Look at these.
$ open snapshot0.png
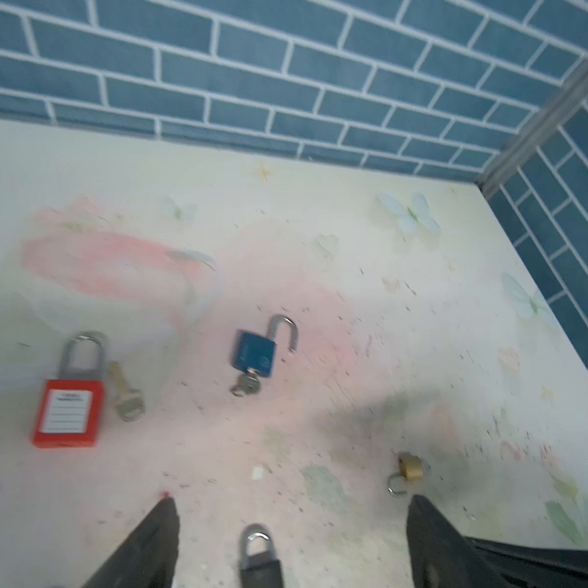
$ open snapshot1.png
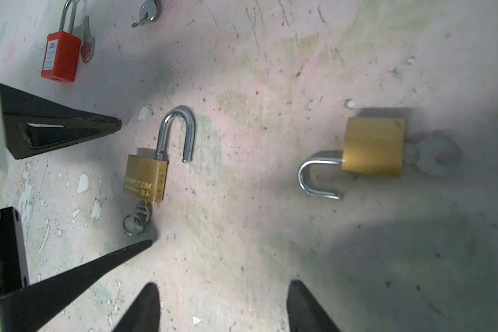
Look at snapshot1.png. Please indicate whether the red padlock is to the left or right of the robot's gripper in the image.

left

